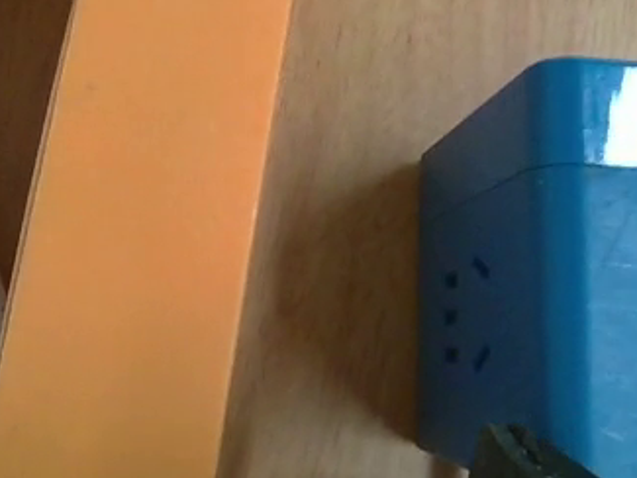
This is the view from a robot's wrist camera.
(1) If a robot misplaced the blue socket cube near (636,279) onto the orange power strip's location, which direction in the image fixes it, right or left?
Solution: Right.
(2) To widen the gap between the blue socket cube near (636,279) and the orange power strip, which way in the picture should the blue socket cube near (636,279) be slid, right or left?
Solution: Right.
